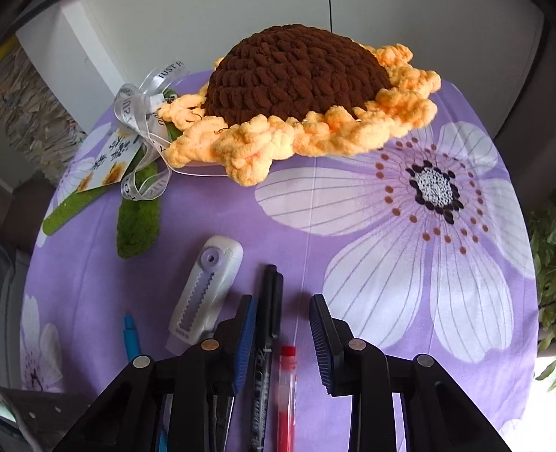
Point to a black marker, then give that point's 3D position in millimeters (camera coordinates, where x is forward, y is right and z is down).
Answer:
(266, 345), at (112, -6, 63)

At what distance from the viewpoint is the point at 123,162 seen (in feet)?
0.503

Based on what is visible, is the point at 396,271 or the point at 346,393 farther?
the point at 396,271

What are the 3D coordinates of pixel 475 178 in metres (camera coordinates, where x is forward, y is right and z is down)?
(0.142, 0.169, -0.045)

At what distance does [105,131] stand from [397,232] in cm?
39.8

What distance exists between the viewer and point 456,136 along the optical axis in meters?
0.163

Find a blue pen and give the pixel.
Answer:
(131, 337)

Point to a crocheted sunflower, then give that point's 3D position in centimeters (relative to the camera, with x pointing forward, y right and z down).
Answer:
[298, 97], at (11.1, 1.1, -6.9)

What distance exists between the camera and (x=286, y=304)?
126mm

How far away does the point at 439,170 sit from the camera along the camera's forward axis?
0.149 metres

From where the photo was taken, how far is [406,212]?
0.140 m

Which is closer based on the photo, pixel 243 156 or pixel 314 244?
pixel 243 156

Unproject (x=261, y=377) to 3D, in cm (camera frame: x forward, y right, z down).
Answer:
(10.3, -0.9, 8.0)

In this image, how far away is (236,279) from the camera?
0.136 metres

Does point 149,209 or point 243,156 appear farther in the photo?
point 149,209

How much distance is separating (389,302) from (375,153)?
0.362 ft

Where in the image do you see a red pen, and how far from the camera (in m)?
(286,394), 0.099 m

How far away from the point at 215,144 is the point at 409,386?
0.454ft

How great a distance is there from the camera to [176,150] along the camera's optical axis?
0.403 ft

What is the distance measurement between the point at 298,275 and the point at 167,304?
0.289 feet

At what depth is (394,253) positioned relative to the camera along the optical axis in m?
0.129

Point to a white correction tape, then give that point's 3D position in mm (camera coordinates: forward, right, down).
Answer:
[208,292], at (121, -39, 37)
